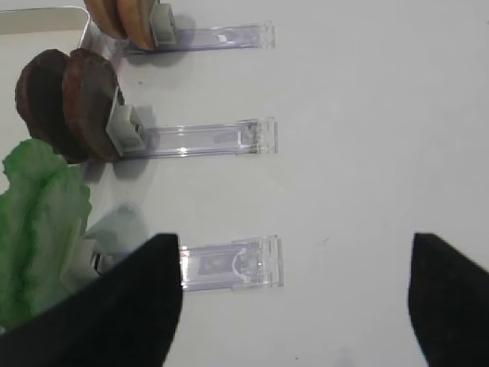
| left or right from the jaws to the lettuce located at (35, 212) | left |
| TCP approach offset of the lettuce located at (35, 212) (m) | 0.103 |
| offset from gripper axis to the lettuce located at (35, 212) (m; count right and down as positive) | (-0.131, 0.037) |
